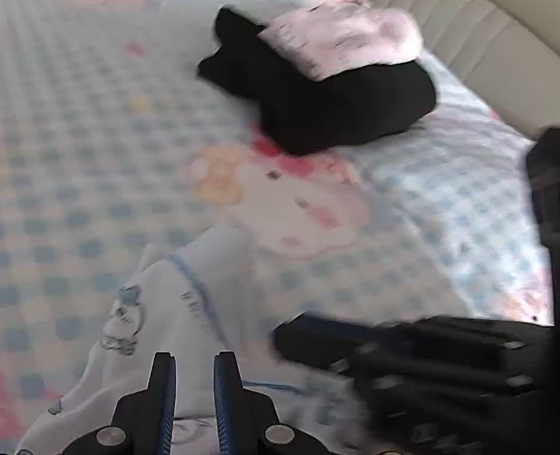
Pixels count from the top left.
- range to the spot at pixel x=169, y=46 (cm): 49.0
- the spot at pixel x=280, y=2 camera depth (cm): 65.8
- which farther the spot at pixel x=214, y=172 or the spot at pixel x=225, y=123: spot at pixel x=225, y=123
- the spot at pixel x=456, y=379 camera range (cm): 10.2
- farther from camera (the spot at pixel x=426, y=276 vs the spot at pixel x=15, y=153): spot at pixel x=426, y=276
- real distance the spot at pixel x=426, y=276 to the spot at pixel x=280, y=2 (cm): 60.5
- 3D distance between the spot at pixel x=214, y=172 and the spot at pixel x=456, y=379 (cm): 26.5
